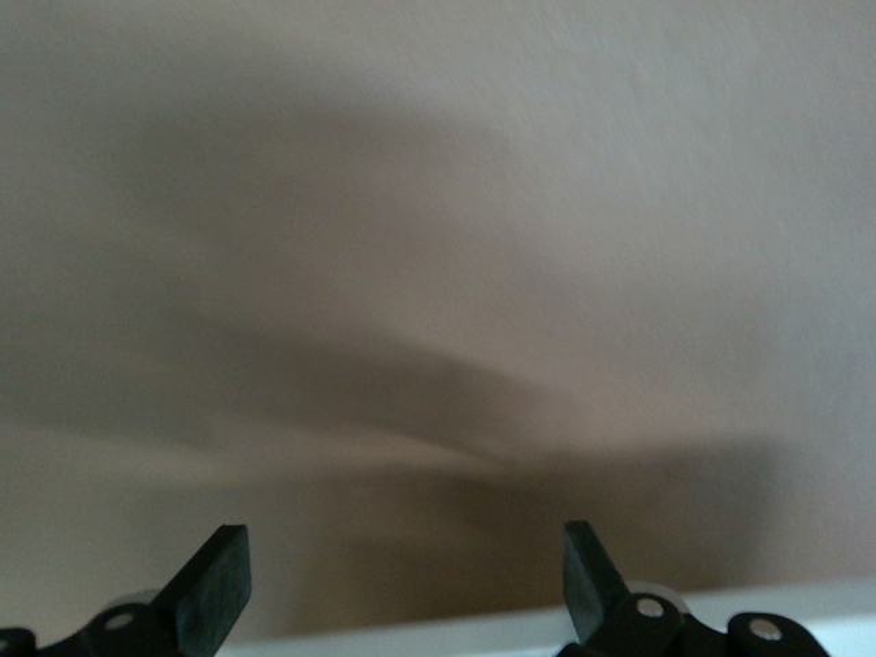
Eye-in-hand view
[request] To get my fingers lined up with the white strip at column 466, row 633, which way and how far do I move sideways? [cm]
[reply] Probably 2.0cm right.
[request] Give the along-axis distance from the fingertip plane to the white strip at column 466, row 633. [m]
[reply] 0.044m along the approach axis.
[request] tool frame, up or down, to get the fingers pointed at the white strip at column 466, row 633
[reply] Move the gripper down.
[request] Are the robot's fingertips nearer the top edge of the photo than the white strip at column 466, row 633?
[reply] Yes.
